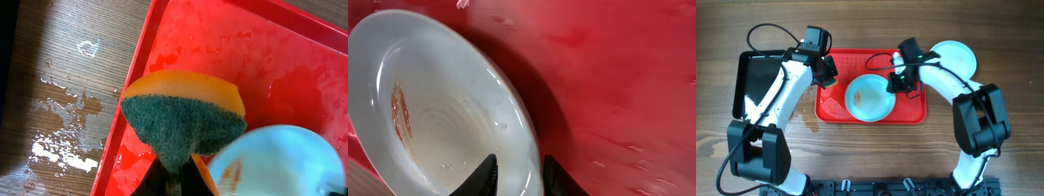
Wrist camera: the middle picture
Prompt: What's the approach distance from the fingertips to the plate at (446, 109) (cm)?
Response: About 3.8cm.

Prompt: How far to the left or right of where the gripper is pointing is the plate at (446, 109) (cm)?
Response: Left: 5.3cm.

